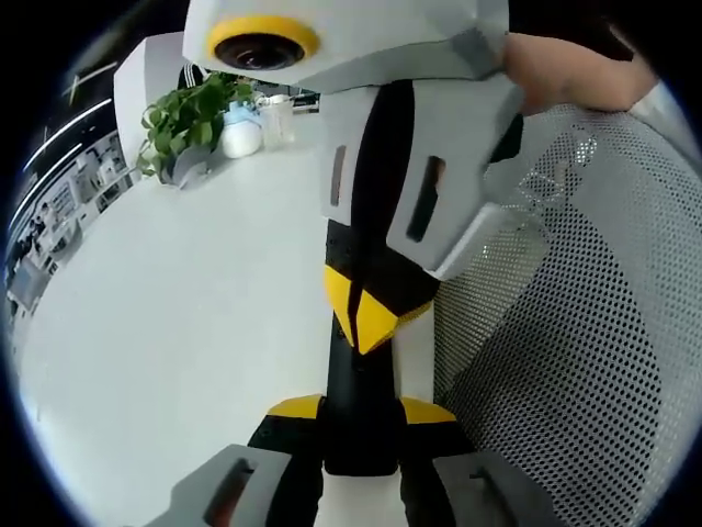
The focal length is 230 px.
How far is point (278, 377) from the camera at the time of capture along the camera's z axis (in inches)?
5.48

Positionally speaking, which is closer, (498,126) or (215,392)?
(498,126)

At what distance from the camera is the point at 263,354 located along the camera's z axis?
0.15 meters

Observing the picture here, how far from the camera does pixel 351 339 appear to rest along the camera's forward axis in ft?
0.43

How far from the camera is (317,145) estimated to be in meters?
0.46

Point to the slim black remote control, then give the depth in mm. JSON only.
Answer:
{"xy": [357, 439], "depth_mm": 92}

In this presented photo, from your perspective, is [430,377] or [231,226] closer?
[430,377]

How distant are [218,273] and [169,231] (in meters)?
0.18

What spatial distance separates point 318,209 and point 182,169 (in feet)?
1.19

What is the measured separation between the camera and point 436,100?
44 millimetres

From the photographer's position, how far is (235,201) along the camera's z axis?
0.982 ft

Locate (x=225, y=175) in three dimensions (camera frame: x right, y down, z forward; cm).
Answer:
(-28.4, -21.5, 38.3)

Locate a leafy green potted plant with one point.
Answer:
(189, 119)

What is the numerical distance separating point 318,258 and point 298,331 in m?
0.08

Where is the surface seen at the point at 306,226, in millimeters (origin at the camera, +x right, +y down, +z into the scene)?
(-62, -58, 247)

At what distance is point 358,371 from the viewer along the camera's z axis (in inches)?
4.95

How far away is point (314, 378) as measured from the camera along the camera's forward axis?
140 millimetres

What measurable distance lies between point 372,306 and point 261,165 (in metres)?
0.43
